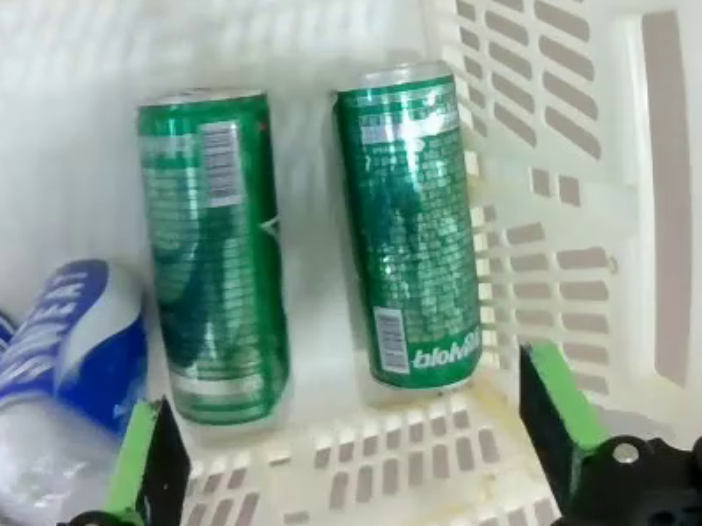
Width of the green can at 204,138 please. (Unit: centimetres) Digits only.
4.7
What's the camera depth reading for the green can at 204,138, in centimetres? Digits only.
21.9
